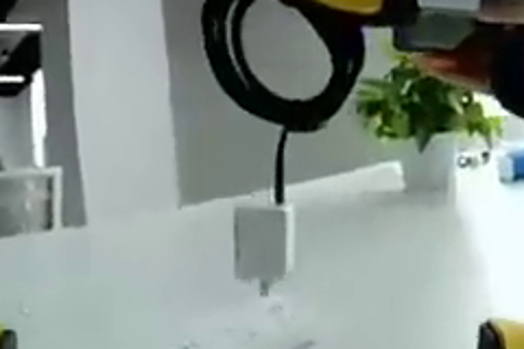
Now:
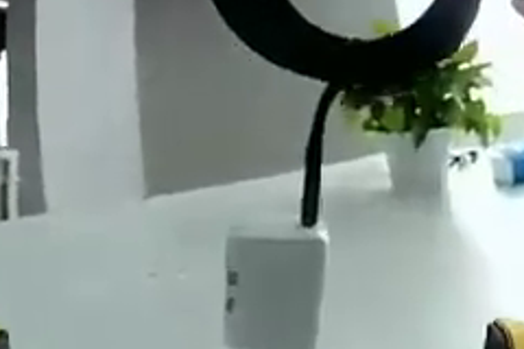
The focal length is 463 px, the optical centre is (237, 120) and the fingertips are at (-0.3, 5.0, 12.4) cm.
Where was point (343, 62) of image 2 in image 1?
[291, 114]
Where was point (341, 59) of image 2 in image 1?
[289, 112]
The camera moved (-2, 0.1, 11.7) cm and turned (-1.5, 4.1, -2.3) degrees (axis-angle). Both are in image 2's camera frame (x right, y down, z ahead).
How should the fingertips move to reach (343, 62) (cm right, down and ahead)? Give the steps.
Match in image 1: (291, 114)
Lens distortion: small
With the camera's turn undone = (291, 114) rotated by (1.5, -4.1, 2.3) degrees = (258, 103)
Shift in x = 258 - 343 = -85 px
Pixels from centre = 258 - 237 = 21 px
Depth = (focal length × move right - pixels from centre × move ahead) / shift = (463 × (-2) - 21 × 11.7) / (-85) = (-926 - 245.7) / (-85) = -1171.7 / (-85) = 13.8 cm
Right of the camera = (x - centre x) × depth / focal length = (343 - 237) × 13.8 / 463 = 3.2 cm
Down from the camera = (y - centre y) × depth / focal length = (62 - 120) × 13.8 / 463 = -1.7 cm
Offset = (right, down, depth) - fingertips = (3.2, -1.7, 13.8) - (-0.3, 5.0, 12.4) = (3.5, -6.7, 1.4) cm
Between the fingers? no
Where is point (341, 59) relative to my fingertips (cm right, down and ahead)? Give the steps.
Match in image 1: (289, 112)
Lens distortion: small
With the camera's turn undone = (289, 112) rotated by (1.5, -4.1, 2.3) degrees = (256, 101)
Shift in x = 256 - 341 = -85 px
Pixels from centre = 256 - 237 = 19 px
Depth = (focal length × move right - pixels from centre × move ahead) / shift = (463 × (-2) - 19 × 11.7) / (-85) = (-926 - 222.3) / (-85) = -1148.3 / (-85) = 13.5 cm
Right of the camera = (x - centre x) × depth / focal length = (341 - 237) × 13.5 / 463 = 3.0 cm
Down from the camera = (y - centre y) × depth / focal length = (59 - 120) × 13.5 / 463 = -1.8 cm
Offset = (right, down, depth) - fingertips = (3.0, -1.8, 13.5) - (-0.3, 5.0, 12.4) = (3.3, -6.8, 1.1) cm
Between the fingers? no
